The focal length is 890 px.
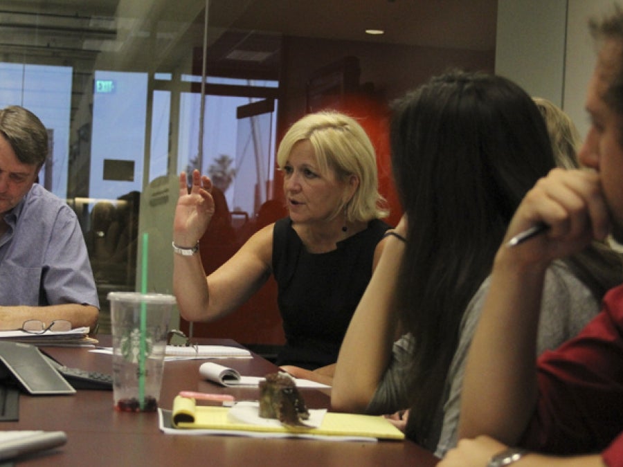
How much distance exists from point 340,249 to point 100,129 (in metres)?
2.42

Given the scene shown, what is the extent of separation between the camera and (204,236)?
4.84 meters

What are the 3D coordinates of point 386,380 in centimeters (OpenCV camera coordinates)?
(14, 28, 169)

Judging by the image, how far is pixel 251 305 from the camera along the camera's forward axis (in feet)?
16.0

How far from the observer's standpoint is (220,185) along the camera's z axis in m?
4.82

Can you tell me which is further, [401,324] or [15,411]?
[401,324]

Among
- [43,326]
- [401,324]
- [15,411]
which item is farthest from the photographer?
[43,326]

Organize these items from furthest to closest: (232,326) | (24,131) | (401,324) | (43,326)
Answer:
(232,326) > (24,131) > (43,326) > (401,324)

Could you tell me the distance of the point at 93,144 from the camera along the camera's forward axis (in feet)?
16.1

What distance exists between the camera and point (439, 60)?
5.11 meters

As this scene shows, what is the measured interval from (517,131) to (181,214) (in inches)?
62.1

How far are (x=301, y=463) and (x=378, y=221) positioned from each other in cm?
200

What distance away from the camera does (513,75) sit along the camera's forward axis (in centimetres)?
506

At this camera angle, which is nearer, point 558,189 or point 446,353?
point 558,189

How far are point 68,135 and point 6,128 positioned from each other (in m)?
1.89

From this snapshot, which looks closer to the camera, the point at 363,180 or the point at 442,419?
the point at 442,419

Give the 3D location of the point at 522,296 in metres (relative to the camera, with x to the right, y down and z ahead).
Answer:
(0.27, 0.08, 1.13)

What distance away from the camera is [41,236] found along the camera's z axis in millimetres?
3075

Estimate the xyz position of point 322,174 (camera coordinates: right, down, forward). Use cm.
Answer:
(4, -20, 296)

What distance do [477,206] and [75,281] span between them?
6.17 ft

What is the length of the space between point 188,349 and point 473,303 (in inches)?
41.8

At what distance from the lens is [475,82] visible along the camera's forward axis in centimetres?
153

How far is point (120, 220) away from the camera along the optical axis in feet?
16.3
